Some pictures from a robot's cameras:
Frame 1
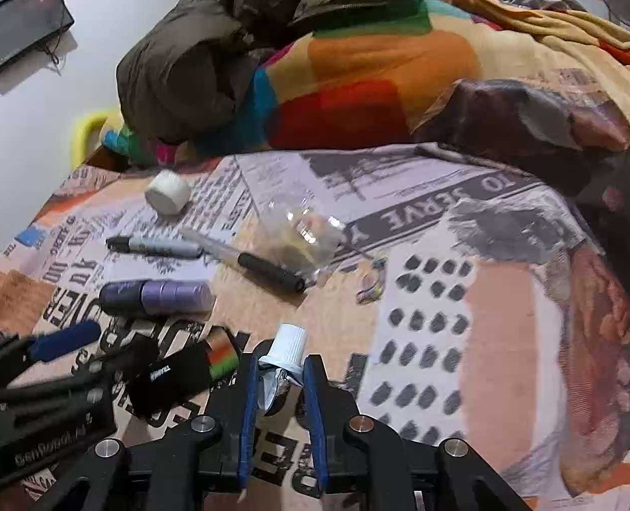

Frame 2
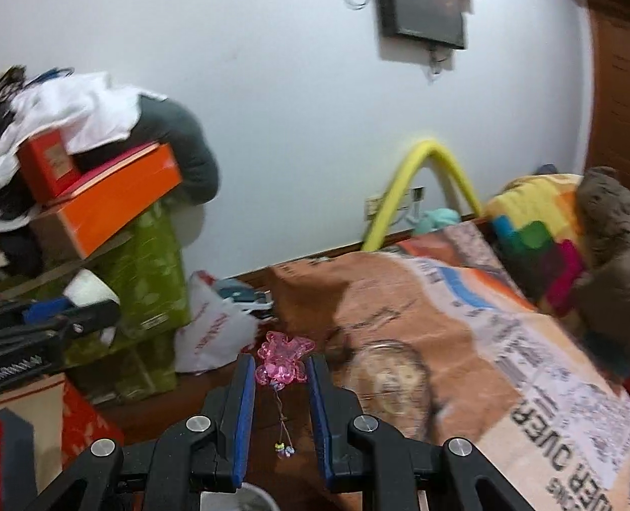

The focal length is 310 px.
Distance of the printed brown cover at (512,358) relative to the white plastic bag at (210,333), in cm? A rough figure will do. 80 centimeters
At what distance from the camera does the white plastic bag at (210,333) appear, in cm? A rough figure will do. 88 centimeters
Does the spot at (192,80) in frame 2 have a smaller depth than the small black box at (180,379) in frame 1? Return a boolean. false
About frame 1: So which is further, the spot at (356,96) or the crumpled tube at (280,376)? the spot at (356,96)
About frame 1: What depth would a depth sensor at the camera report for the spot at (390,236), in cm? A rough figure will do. 18 centimeters
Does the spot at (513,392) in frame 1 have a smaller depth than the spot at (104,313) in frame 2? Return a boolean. true
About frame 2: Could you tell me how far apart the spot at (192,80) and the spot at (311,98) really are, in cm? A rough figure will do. 40 centimeters
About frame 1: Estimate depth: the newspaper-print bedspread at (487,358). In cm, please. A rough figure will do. 12 centimeters
